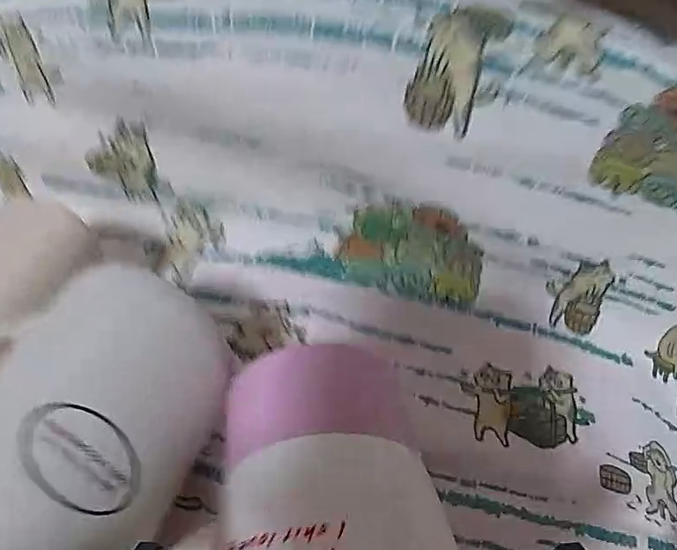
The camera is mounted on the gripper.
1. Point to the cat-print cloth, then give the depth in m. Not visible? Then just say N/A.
(668,336), 0.25 m
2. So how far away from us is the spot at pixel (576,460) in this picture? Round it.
approximately 0.21 m
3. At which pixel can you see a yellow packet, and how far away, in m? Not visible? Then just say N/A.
N/A
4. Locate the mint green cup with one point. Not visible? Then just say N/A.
N/A
